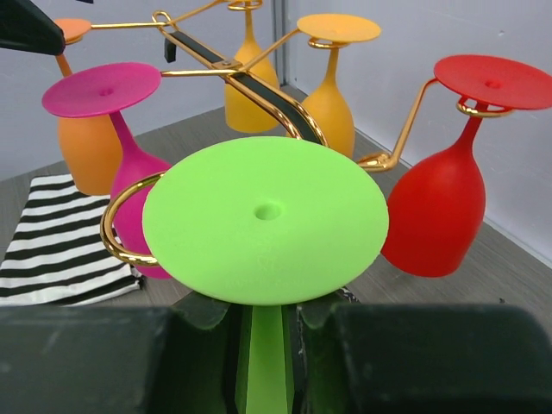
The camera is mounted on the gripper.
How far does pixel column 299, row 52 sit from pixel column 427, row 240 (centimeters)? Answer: 64 centimeters
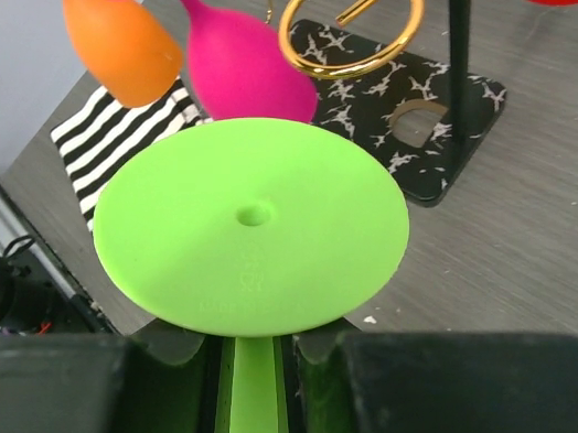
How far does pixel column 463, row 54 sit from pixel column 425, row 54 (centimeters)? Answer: 19 centimeters
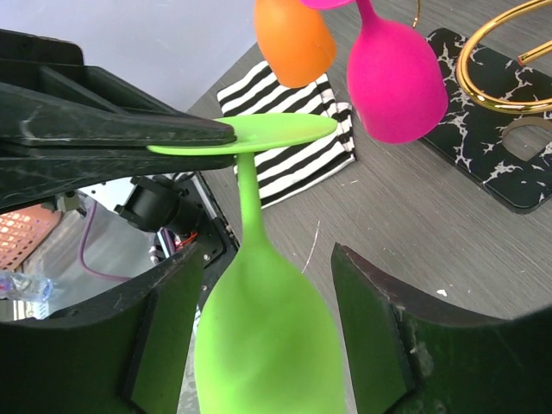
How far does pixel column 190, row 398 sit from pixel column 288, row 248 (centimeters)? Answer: 26 centimeters
